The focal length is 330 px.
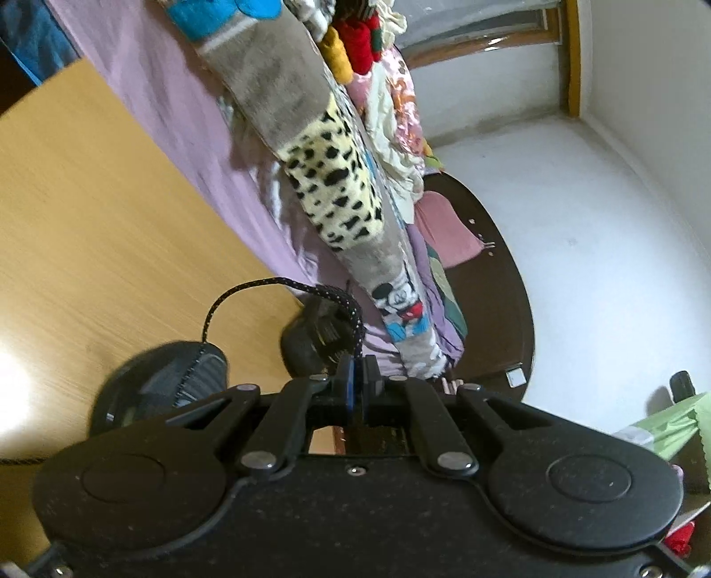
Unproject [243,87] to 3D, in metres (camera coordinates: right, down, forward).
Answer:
(-0.147, -0.258, 0.357)

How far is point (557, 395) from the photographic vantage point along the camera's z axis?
1.39 m

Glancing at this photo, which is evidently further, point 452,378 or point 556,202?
point 556,202

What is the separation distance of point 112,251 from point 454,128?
9.322ft

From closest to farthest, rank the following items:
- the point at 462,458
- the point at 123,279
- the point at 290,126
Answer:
the point at 462,458 → the point at 123,279 → the point at 290,126

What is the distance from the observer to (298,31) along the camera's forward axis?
371mm

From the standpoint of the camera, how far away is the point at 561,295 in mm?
1632

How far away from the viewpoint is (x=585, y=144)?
2063 millimetres

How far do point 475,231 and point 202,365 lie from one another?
6.364ft

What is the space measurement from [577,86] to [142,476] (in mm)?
3225

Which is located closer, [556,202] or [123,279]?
[123,279]

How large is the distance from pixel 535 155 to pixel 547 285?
3.849 feet

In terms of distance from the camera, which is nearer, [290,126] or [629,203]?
[290,126]

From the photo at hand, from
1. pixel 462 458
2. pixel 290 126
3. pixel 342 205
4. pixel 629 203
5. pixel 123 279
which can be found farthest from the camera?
pixel 629 203

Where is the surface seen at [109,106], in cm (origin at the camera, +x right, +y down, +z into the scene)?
(-26.7, -19.4, 24.2)

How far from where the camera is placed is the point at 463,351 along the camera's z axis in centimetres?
149.7

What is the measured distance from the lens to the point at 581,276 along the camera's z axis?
1.63 meters

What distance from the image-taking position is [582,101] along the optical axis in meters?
2.06

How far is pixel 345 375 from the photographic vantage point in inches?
4.77

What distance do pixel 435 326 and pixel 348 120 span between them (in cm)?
85.9

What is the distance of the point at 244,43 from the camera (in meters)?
0.31

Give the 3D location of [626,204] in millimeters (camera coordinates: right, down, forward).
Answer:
(1883, -575, 1692)

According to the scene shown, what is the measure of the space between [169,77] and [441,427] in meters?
0.45
